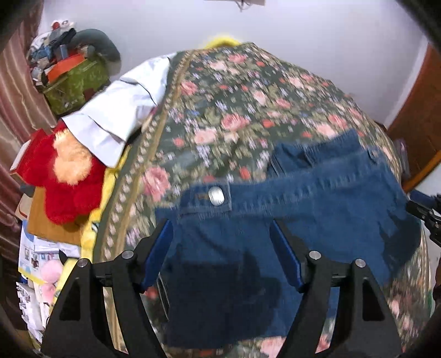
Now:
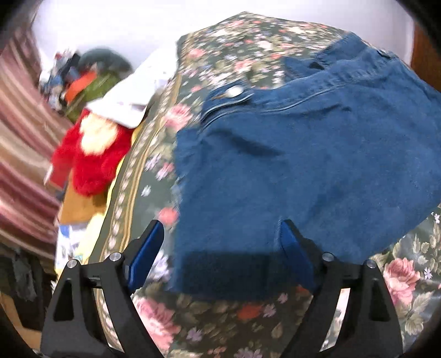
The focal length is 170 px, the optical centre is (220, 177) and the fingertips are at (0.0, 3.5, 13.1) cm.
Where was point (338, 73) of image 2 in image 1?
[319, 178]
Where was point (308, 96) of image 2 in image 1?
[282, 201]
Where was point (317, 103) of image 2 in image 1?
[287, 211]
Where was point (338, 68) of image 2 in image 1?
[322, 171]
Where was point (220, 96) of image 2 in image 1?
[200, 197]
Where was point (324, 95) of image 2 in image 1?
[297, 203]
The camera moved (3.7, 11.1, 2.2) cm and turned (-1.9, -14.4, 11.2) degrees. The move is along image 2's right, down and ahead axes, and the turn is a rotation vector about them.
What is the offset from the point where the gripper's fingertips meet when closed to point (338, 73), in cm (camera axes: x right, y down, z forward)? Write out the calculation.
Match in image 1: (319, 178)
Lens distortion: too large to triangulate
Depth: about 16.0 cm
Right of the camera: about 16.6 cm
Down from the camera: about -14.6 cm
Offset = (right, down, depth) - fingertips = (16.6, -14.6, 16.0) - (0.0, 3.5, 13.1) = (16.6, -18.1, 2.9) cm
Between the fingers? no
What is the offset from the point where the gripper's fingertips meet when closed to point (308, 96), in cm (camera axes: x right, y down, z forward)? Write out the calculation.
Match in image 1: (282, 201)
Lens distortion: too large to triangulate
Depth: about 17.4 cm
Right of the camera: about 11.0 cm
Down from the camera: about -10.1 cm
Offset = (right, down, depth) - fingertips = (11.0, -10.1, 17.4) - (0.0, 3.5, 13.1) = (11.0, -13.6, 4.3) cm
Between the fingers? no
